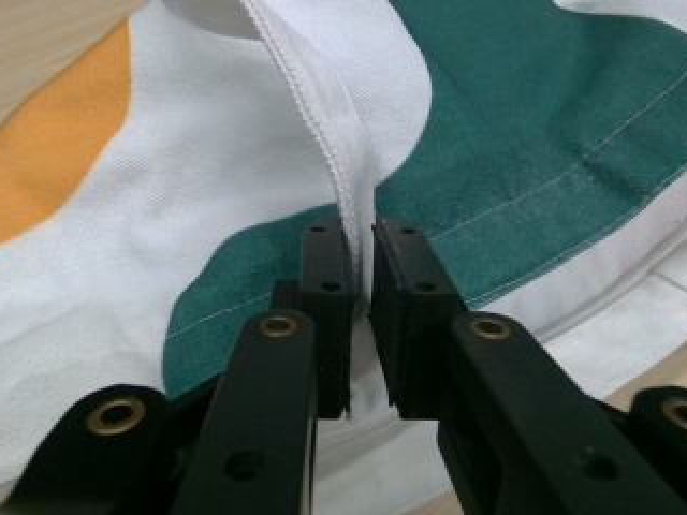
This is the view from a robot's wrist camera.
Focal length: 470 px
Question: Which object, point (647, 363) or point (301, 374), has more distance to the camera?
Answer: Point (647, 363) lies farther out.

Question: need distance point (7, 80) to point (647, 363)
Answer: Close to 326 millimetres.

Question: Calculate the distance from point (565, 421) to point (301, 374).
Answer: It's about 34 millimetres.

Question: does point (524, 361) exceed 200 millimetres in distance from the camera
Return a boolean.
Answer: false

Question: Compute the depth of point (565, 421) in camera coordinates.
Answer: Roughly 57 millimetres from the viewpoint.

